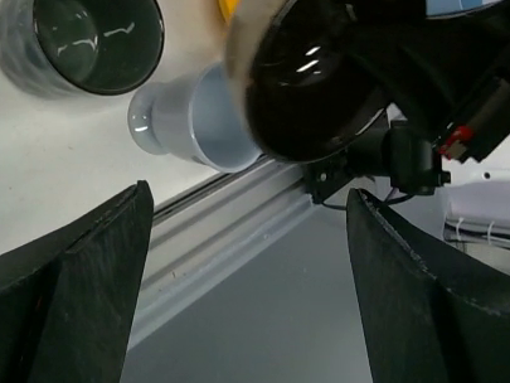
The side of the gripper that the pale grey-blue mug @ [188, 119] is on is the left.
The lateral move that lines the hand up with the dark mug @ [82, 39] is 14.0cm to the left.
